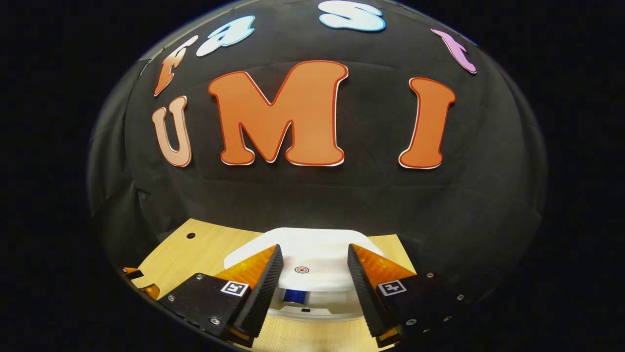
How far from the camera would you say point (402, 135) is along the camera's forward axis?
323mm

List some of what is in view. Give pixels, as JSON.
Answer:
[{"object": "lid", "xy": [312, 256]}]

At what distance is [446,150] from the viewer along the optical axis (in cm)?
31.9

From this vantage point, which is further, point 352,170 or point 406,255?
point 406,255

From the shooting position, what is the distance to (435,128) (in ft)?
0.957

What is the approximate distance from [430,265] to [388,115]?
72.0 centimetres

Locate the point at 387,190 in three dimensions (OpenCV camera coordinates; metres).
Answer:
(0.219, 0.032, 0.422)

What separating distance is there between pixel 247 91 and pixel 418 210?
0.662 m

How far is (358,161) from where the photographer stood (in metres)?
0.378

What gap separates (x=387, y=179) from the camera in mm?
402

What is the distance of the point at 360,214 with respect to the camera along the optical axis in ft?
1.599

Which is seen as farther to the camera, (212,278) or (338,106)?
(338,106)

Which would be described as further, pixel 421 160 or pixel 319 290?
pixel 421 160

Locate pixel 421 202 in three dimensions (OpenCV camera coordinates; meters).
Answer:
(0.369, 0.082, 0.436)

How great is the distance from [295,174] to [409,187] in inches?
13.53

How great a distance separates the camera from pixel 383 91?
0.882 ft

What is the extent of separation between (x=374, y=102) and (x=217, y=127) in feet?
1.325

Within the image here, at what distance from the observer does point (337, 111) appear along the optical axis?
1.019 ft
